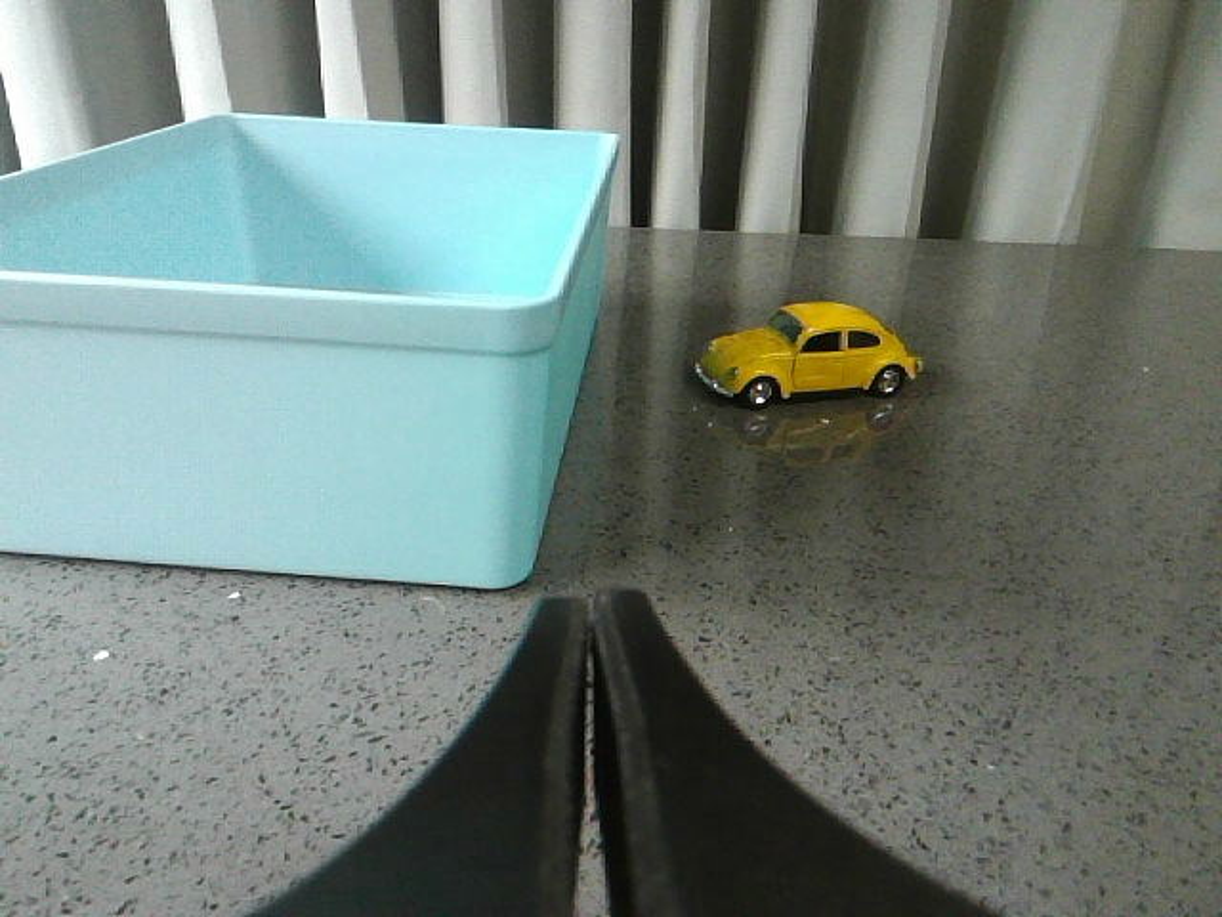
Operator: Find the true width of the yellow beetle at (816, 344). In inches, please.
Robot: 1.7 in
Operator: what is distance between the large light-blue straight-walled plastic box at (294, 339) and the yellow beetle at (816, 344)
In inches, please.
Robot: 10.4 in
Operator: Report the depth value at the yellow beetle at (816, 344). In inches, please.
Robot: 17.7 in
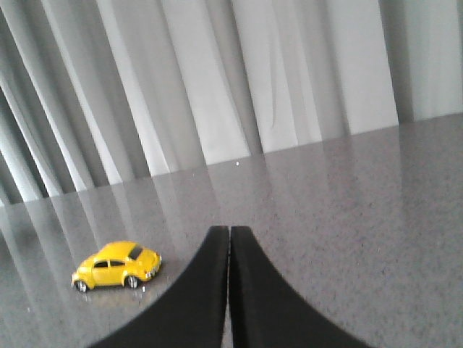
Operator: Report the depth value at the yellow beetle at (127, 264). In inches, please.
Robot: 15.9 in
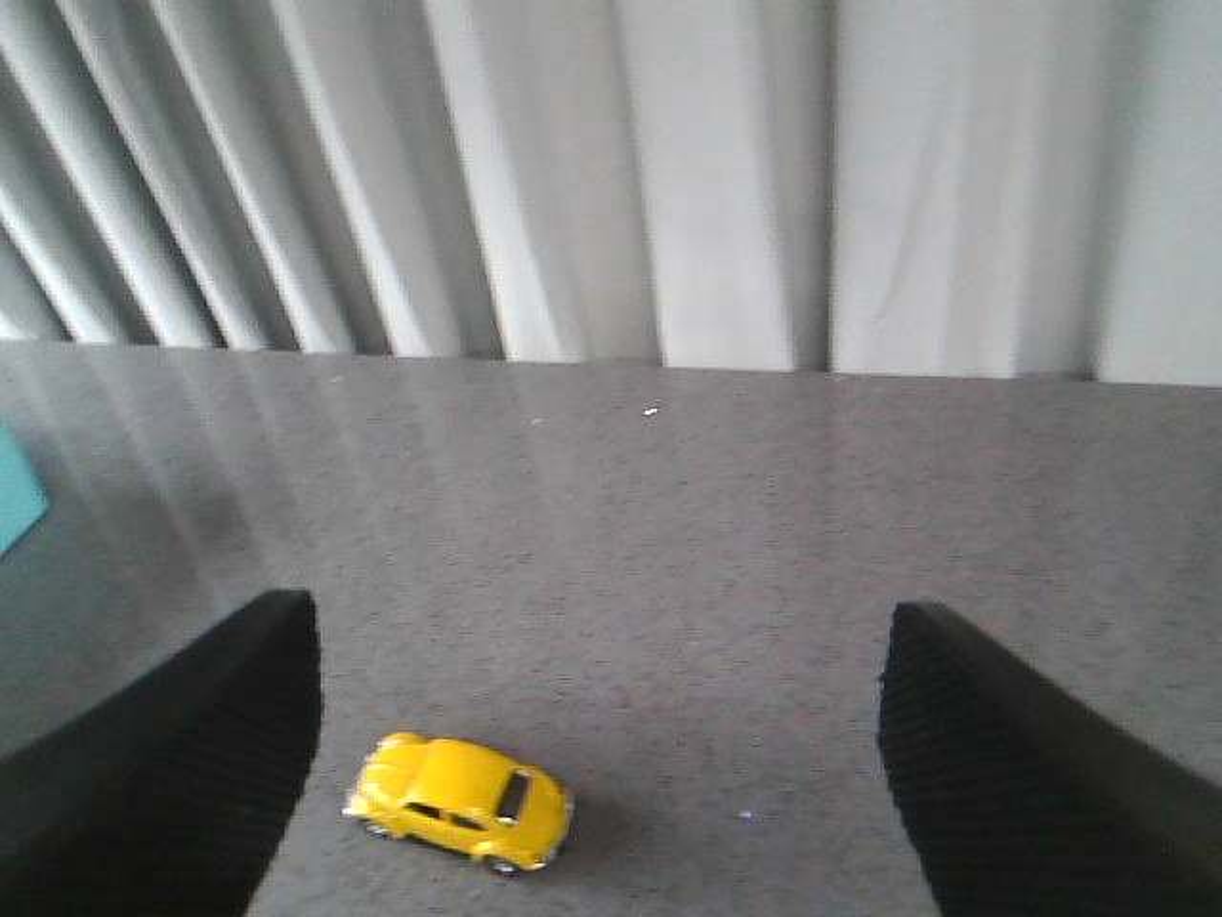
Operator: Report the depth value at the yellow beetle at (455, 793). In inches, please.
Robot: 17.4 in
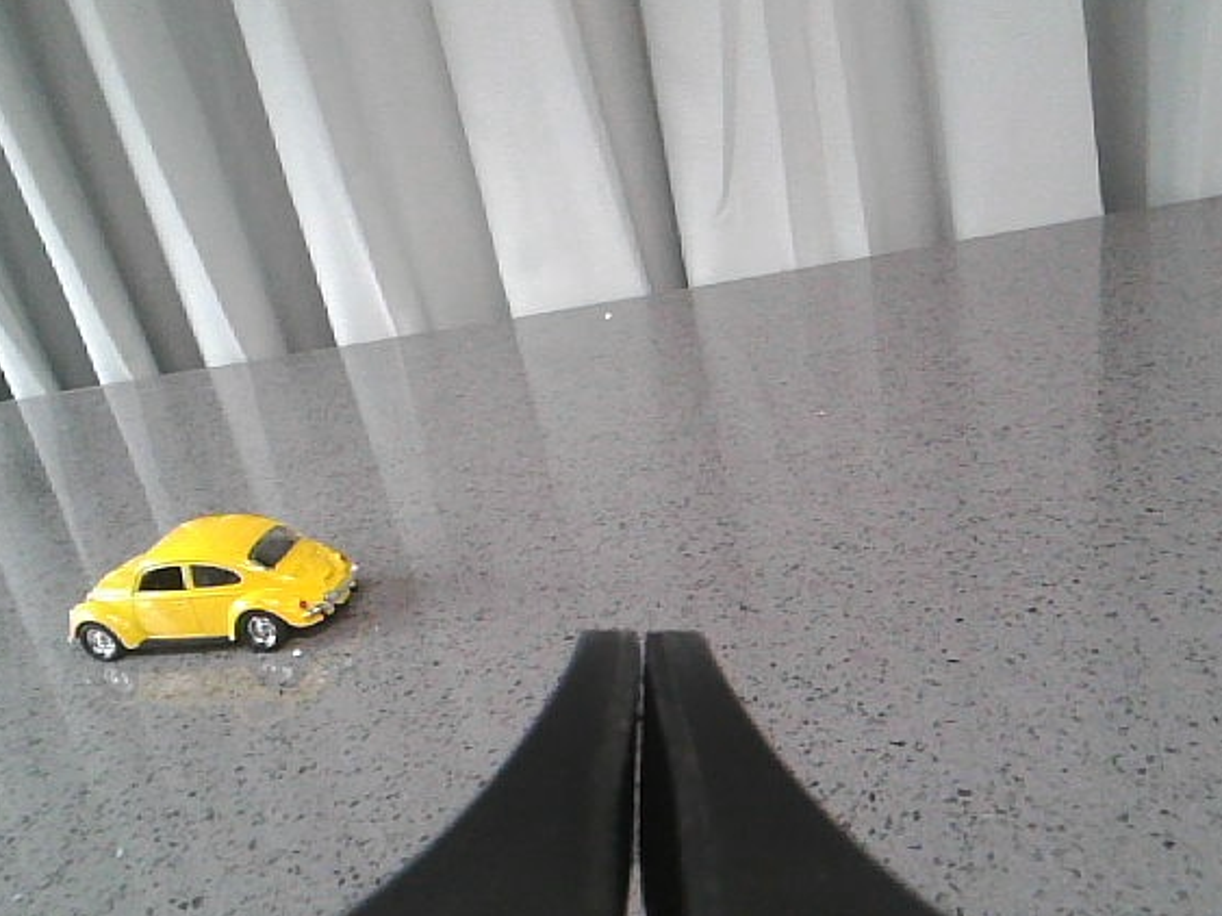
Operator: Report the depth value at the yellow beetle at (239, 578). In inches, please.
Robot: 15.2 in
